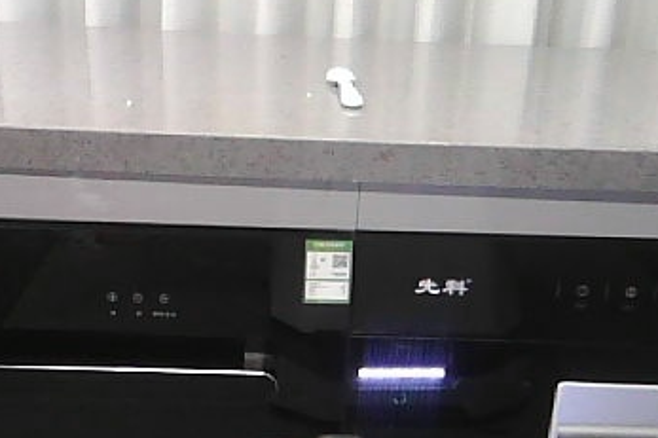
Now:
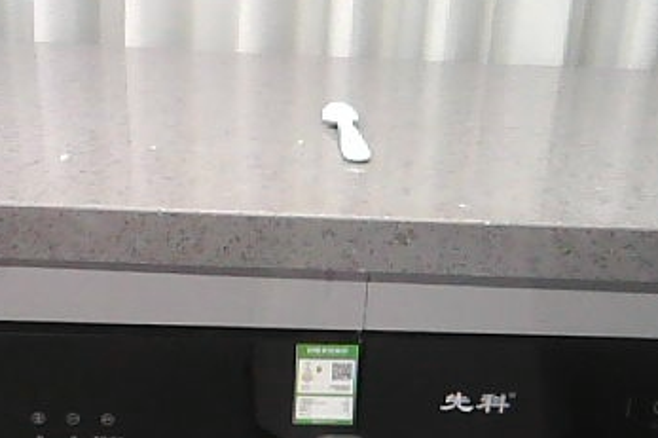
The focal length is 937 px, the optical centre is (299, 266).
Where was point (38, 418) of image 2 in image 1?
[112, 296]
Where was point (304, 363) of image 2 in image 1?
[311, 254]
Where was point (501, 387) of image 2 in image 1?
[461, 274]
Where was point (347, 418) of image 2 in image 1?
[345, 298]
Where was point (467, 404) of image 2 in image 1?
[435, 288]
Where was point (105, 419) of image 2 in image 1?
[162, 299]
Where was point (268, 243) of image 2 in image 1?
[284, 160]
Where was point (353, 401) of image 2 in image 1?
[349, 284]
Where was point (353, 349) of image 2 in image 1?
[349, 244]
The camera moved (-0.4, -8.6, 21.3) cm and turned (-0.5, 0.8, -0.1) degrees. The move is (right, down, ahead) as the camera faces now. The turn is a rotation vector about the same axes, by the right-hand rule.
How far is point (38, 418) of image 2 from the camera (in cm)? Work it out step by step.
In image 1: (112, 296)
Lens distortion: small
With the camera's turn undone = (112, 296) rotated by (0.5, -0.8, 0.1) degrees = (98, 288)
Disparity in y = 288 − 418 = -130 px
Pixels from centre = 288 − 266 = 22 px
Depth = (focal length × move down − pixels from centre × move ahead) / disparity = (937 × (-8.6) − 22 × 21.3) / (-130) = (-8058.2 − 468.6) / (-130) = -8526.8 / (-130) = 65.6 cm
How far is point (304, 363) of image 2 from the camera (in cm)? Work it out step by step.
In image 1: (311, 254)
Lens distortion: small
With the camera's turn undone = (311, 254) rotated by (0.5, -0.8, 0.1) degrees = (298, 246)
Disparity in y = 246 − 363 = -117 px
Pixels from centre = 246 − 266 = -20 px
Depth = (focal length × move down − pixels from centre × move ahead) / disparity = (937 × (-8.6) − (-20) × 21.3) / (-117) = (-8058.2 − (-426)) / (-117) = -7632.2 / (-117) = 65.2 cm
